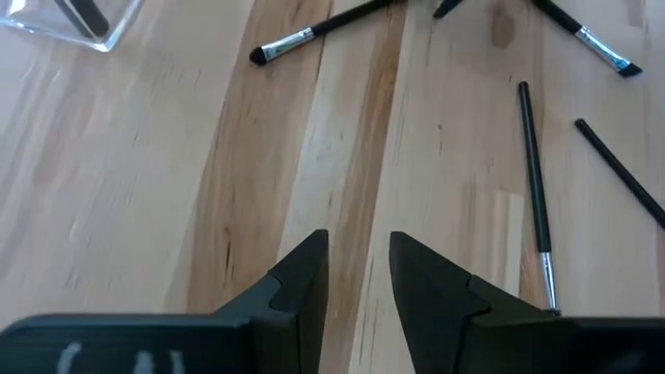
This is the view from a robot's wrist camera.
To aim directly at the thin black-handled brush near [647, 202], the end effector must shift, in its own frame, down.
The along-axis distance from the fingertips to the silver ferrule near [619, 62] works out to 14.4 cm.
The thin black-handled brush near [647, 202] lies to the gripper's right.
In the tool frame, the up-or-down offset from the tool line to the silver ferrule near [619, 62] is 6.0 cm up.
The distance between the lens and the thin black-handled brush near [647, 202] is 20.7 cm.
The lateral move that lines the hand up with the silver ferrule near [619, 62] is 18.1 cm to the right.
